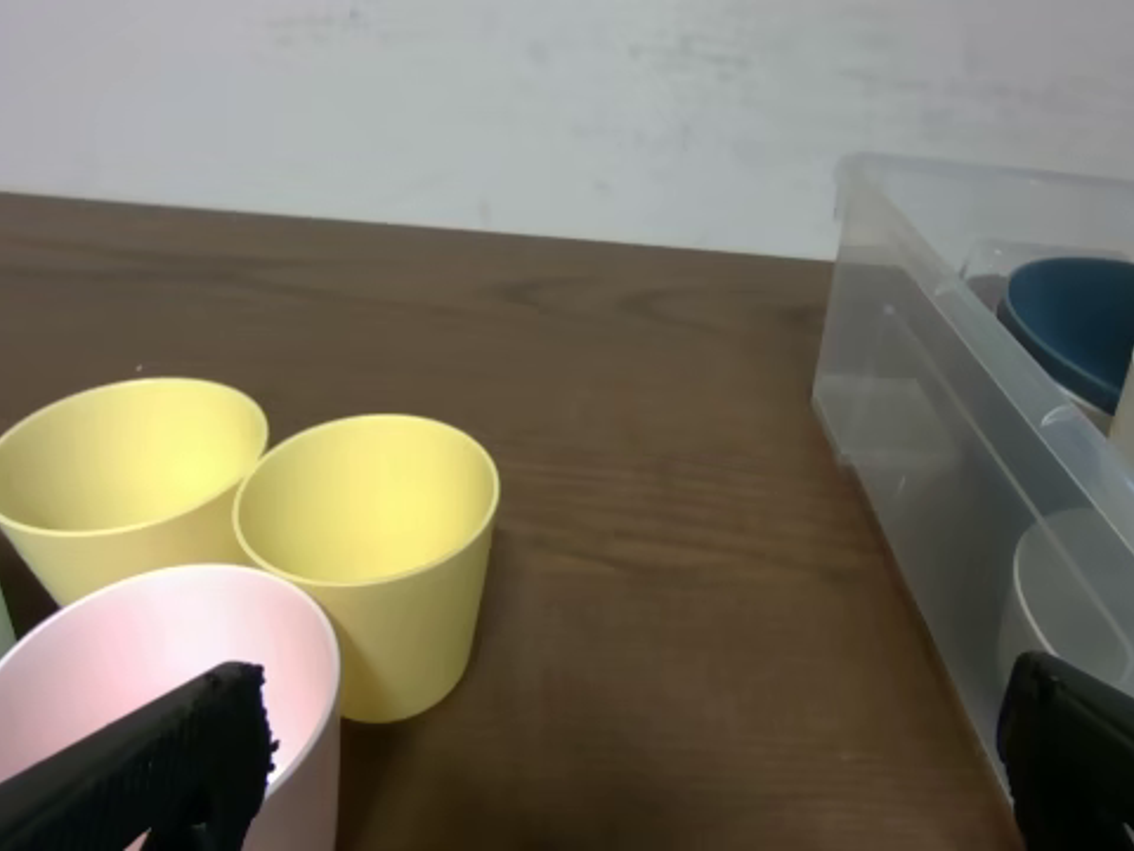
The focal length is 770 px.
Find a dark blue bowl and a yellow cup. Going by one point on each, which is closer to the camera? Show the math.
Dark blue bowl: at (1083, 306), depth ≈ 40.7 cm
Yellow cup: at (369, 497), depth ≈ 27.4 cm
Depths: 27.4 < 40.7
Closer to the camera: yellow cup
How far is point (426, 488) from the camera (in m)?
0.273
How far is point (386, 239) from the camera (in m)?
0.569
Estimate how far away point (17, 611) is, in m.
0.281
